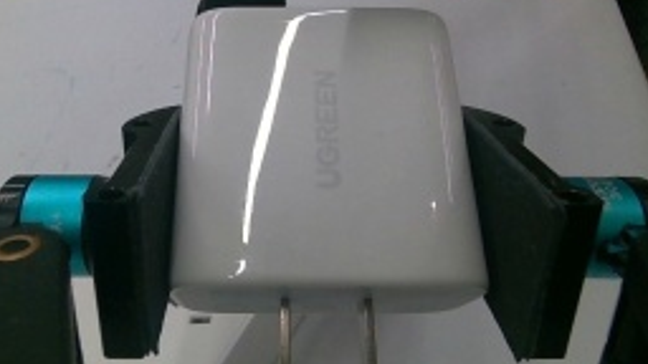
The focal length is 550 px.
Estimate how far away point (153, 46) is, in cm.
35.2
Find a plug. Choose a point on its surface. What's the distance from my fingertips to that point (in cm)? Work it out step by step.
Where the fingertips would meet: pixel (315, 180), depth ≈ 11.4 cm
Plug: pixel (325, 208), depth ≈ 7.7 cm
Ahead = object depth - fingertip depth = 7.7 - 11.4 = -3.7 cm
Right of the fingertips ≈ -0.2 cm
Down from the fingertips ≈ 0.2 cm
Straight-line distance = √(ahead² + right² + down²) = √((-3.7)² + (-0.2)² + 0.2²) = 3.7 cm
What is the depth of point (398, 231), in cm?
7.6
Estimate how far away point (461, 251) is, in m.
0.08
